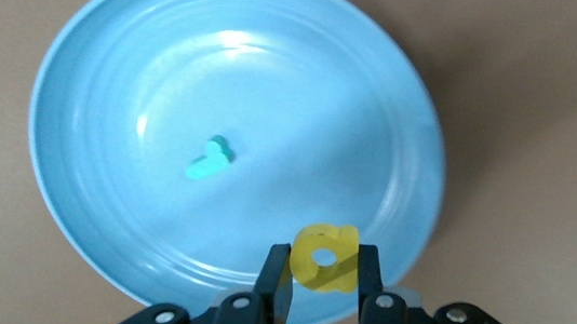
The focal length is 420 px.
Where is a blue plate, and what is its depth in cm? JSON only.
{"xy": [243, 54], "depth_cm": 20.0}
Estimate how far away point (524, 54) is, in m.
0.205
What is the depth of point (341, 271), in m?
0.152
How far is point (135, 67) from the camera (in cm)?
19.9
